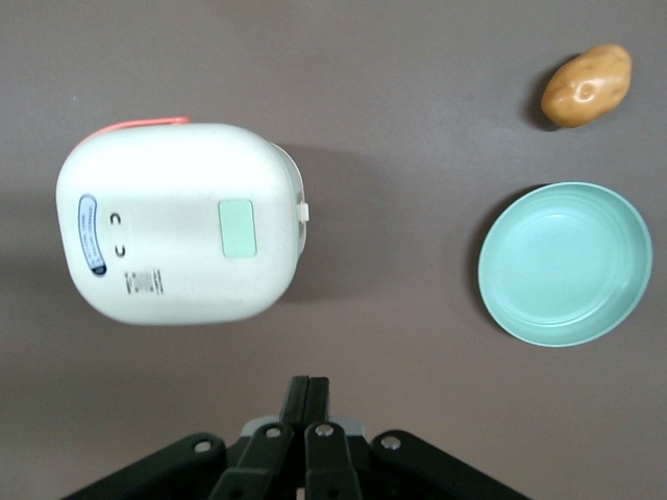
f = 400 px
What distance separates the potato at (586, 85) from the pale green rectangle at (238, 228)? About 37.0 cm.
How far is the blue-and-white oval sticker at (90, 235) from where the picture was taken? About 30.7 cm.
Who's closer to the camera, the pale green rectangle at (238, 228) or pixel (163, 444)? The pale green rectangle at (238, 228).
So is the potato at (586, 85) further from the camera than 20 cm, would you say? Yes.
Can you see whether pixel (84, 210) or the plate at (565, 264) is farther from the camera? The plate at (565, 264).
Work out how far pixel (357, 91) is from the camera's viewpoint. About 45.4 cm.
